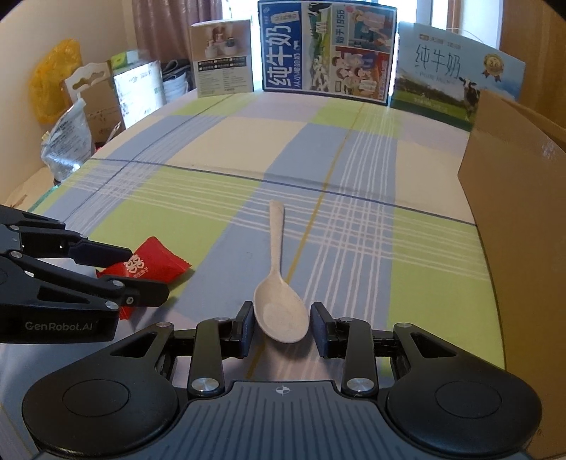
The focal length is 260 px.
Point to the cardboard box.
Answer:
[513,219]

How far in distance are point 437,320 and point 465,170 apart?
21.6 centimetres

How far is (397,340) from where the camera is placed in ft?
0.266

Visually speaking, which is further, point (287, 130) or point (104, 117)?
point (104, 117)

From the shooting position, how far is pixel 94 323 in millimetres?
87

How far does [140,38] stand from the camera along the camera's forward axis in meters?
1.206

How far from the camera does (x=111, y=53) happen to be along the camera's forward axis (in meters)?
1.190

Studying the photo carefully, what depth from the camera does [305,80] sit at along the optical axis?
0.490m

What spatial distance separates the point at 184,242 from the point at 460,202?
0.299 metres

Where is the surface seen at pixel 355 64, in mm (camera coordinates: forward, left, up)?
(430, -148, 365)

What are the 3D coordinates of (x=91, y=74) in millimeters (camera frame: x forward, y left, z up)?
(928, 1027, 921)

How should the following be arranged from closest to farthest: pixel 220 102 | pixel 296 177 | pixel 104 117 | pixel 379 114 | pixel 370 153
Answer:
pixel 296 177 → pixel 370 153 → pixel 379 114 → pixel 220 102 → pixel 104 117

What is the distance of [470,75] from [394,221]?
1.341ft

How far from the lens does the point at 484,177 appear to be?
21.3 centimetres

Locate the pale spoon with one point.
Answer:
(279, 294)

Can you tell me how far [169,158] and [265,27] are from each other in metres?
0.363

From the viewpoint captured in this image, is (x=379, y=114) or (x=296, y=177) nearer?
(x=296, y=177)

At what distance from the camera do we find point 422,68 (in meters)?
0.378

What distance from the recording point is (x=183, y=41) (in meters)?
1.184
